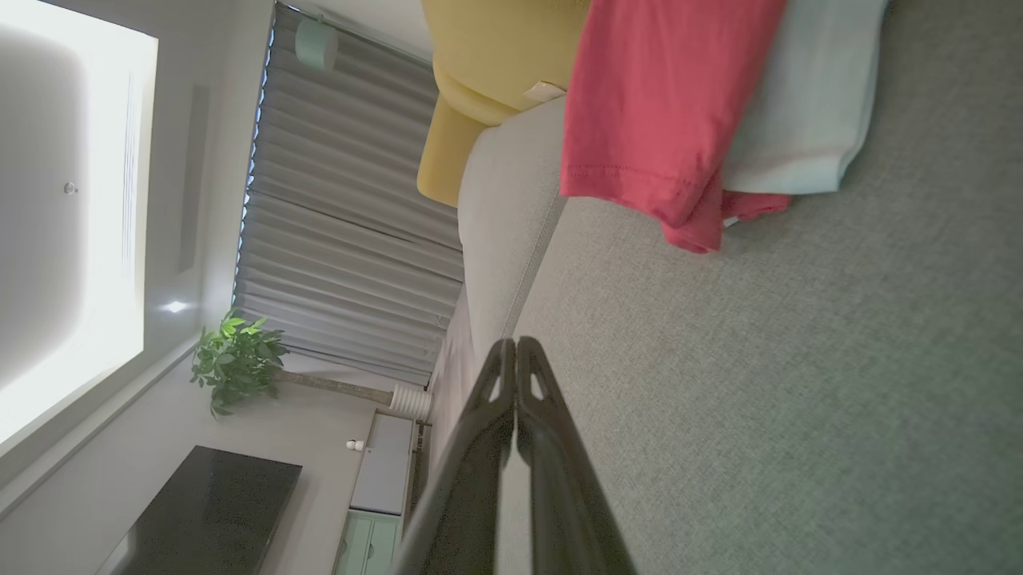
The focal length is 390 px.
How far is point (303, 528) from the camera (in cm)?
250.0
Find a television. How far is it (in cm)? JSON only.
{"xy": [201, 533], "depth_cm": 217.2}
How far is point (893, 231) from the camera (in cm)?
11.8
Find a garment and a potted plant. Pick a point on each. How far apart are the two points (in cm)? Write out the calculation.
Garment: at (801, 134), depth ~ 13.9 cm
Potted plant: at (240, 350), depth ~ 315.4 cm
Gap across the image ~ 233.3 cm
Depth gap = 315.4 - 13.9 = 301.5 cm
Total distance = sqrt(gap across the image**2 + depth gap**2) = sqrt(233.3**2 + 301.5**2) = 381.2 cm
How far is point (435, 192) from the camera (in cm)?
287.6
